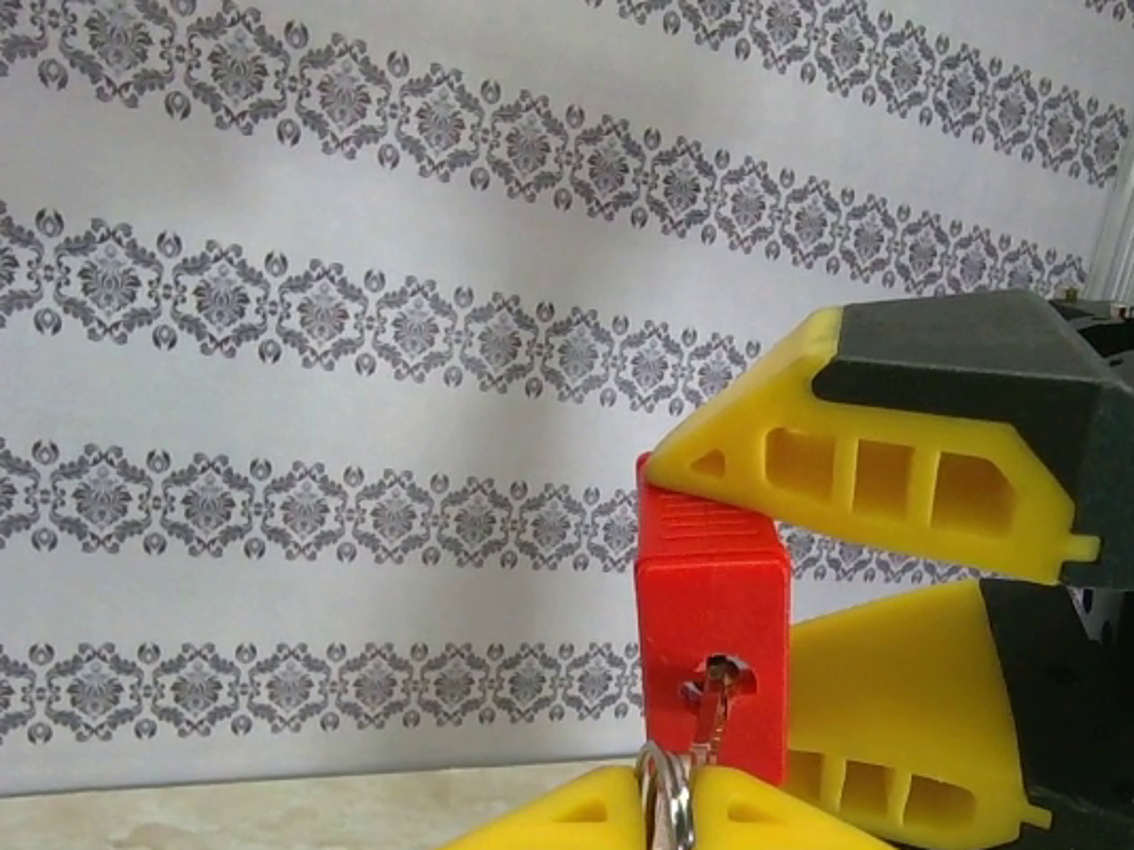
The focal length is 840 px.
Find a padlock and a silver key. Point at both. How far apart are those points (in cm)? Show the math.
Padlock: pixel (713, 615), depth: about 11.1 cm
Silver key: pixel (715, 717), depth: about 11.4 cm
Gap across the image: about 1.4 cm
Depth gap = 11.4 - 11.1 = 0.3 cm
Straight-line distance = sqrt(gap across the image^2 + depth gap^2) = sqrt(1.4^2 + 0.3^2) = 1.4 cm
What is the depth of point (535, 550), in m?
0.654
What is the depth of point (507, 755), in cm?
69.1
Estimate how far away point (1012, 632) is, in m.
0.144
